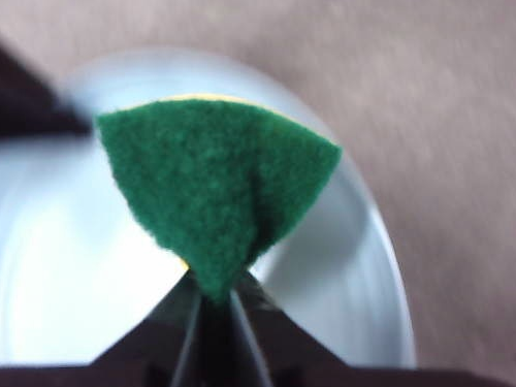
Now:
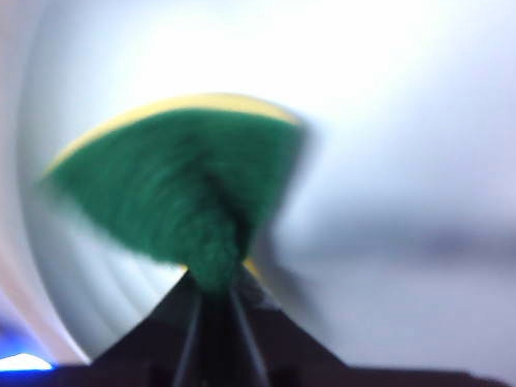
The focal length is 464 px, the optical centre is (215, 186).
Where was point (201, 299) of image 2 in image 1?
on the gripper
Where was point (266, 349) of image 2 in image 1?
on the gripper
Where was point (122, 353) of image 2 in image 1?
on the gripper
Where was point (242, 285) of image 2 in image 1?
on the gripper
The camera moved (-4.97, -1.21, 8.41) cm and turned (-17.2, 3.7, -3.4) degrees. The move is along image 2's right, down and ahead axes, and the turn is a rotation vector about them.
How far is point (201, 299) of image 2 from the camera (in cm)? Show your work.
In image 1: it moves with the camera, so can't triangulate
Estimated depth ≈ 11.0 cm
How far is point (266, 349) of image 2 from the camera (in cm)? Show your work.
In image 1: it moves with the camera, so can't triangulate
Estimated depth ≈ 8.6 cm
